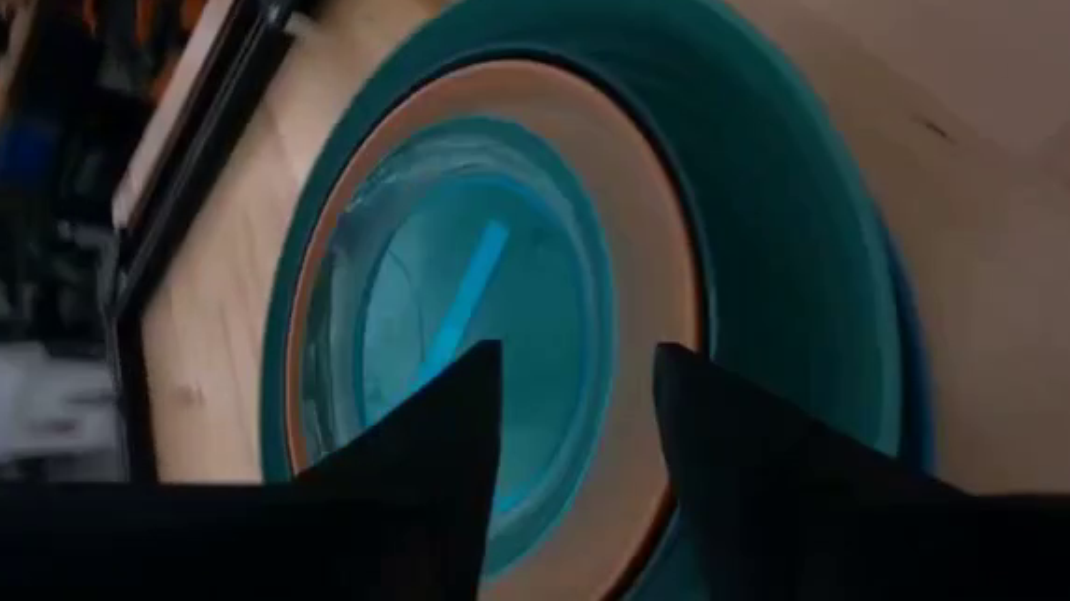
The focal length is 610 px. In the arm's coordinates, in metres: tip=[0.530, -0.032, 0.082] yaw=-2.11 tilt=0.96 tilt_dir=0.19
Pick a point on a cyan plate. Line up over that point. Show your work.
Cyan plate: at (475, 303)
Where the gripper would land: (785, 406)
Error right in the picture ≈ -0.095 m
Error up in the picture ≈ 0.041 m
Picture right, in the arm's axes = (cos(yaw), sin(yaw)) = (cos(-2.11), sin(-2.11)) = (-0.513, -0.858)
Picture up, in the arm's axes = (-sin(yaw), cos(yaw)) = (0.858, -0.513)
Move = error right * picture right + error up * picture up = -0.095 * (-0.513, -0.858) + 0.041 * (0.858, -0.513) = (0.084, 0.060) m
Target = tip + move = (0.530, -0.032) + (0.084, 0.060) = (0.614, 0.028) m
Distance to move = sqrt(0.084^2 + 0.060^2) = 0.103 m
Already lined up (within 0.02 m)? 0.103 >= 0.02, so no
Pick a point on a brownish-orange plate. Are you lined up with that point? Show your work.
Brownish-orange plate: at (652, 249)
Where the gripper would land: (785, 406)
Error right in the picture ≈ -0.012 m
Error up in the picture ≈ 0.038 m
Picture right, in the arm's axes = (cos(yaw), sin(yaw)) = (cos(-2.11), sin(-2.11)) = (-0.513, -0.858)
Picture up, in the arm's axes = (-sin(yaw), cos(yaw)) = (0.858, -0.513)
Move = error right * picture right + error up * picture up = -0.012 * (-0.513, -0.858) + 0.038 * (0.858, -0.513) = (0.039, -0.009) m
Target = tip + move = (0.530, -0.032) + (0.039, -0.009) = (0.569, -0.041) m
Distance to move = sqrt(0.039^2 + (-0.009)^2) = 0.040 m
Lined up (within 0.02 m)? 0.040 >= 0.02, so no
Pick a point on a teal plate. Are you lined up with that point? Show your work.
Teal plate: at (775, 209)
Where the gripper would land: (785, 406)
Error right in the picture ≈ 0.018 m
Error up in the picture ≈ 0.041 m
Picture right, in the arm's axes = (cos(yaw), sin(yaw)) = (cos(-2.11), sin(-2.11)) = (-0.513, -0.858)
Picture up, in the arm's axes = (-sin(yaw), cos(yaw)) = (0.858, -0.513)
Move = error right * picture right + error up * picture up = 0.018 * (-0.513, -0.858) + 0.041 * (0.858, -0.513) = (0.026, -0.036) m
Target = tip + move = (0.530, -0.032) + (0.026, -0.036) = (0.556, -0.068) m
Distance to move = sqrt(0.026^2 + (-0.036)^2) = 0.044 m
Lined up (within 0.02 m)? 0.044 >= 0.02, so no
